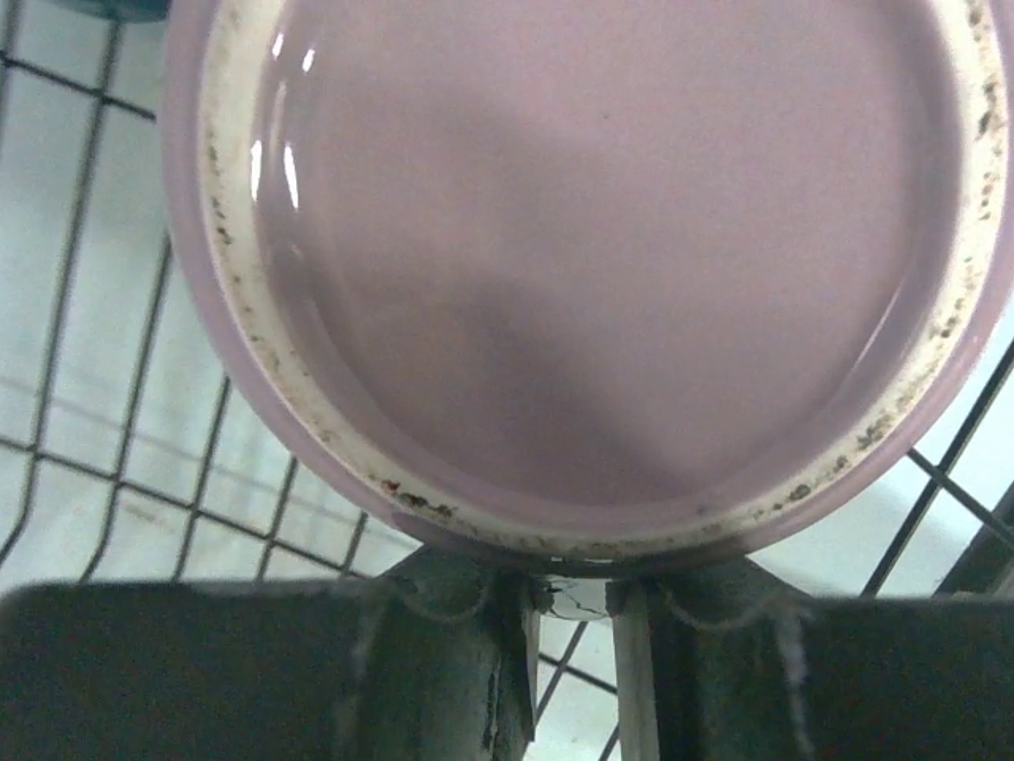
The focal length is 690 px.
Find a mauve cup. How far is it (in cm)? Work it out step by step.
Location: (602, 241)
Edge pixels: (190, 286), (1010, 286)
Apparent span = 1010 − 190 = 820 px
True span ≈ 9.9 cm
Depth = focal length × true span / apparent span = 690 × 9.9 / 820 = 8.3 cm
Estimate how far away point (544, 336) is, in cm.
8.7
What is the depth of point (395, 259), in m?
0.085
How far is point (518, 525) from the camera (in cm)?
8.6
